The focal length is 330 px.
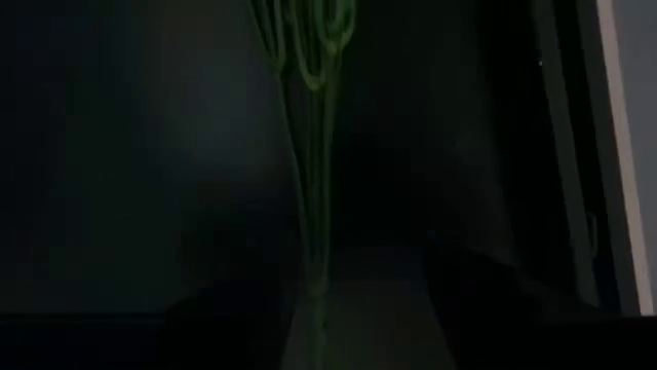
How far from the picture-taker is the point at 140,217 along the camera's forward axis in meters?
0.118

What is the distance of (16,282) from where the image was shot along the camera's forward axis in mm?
120

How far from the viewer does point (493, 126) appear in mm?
114

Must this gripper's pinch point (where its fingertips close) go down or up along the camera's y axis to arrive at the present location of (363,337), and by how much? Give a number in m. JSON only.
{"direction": "down", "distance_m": 0.038}

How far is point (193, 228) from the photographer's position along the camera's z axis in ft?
0.391

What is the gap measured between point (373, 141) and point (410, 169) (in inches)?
0.63

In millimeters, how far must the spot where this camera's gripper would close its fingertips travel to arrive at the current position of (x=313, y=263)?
21

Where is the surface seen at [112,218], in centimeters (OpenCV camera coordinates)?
(-7.8, 1.1, 11.8)

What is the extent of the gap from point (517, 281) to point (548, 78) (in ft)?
0.245

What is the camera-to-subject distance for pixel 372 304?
121mm

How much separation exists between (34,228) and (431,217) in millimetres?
142

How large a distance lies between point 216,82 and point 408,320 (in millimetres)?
109

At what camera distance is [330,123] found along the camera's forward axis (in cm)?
11.2

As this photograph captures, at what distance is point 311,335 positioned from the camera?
0.122 metres

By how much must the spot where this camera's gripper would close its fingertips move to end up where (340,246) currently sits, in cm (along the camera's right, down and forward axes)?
(-0.7, 0.3, 0.9)

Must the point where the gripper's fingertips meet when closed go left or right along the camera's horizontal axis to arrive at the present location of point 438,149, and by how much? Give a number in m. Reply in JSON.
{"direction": "right", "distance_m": 0.027}

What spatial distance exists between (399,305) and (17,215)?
0.462ft

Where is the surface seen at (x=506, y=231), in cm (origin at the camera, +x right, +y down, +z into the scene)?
(6.2, 1.6, 11.8)

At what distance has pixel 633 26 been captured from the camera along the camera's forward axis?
0.106 meters

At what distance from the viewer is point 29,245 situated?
119 mm

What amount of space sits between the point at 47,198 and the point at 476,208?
15.2 cm

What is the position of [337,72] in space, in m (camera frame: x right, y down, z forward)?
(0.002, -0.037, 0.109)
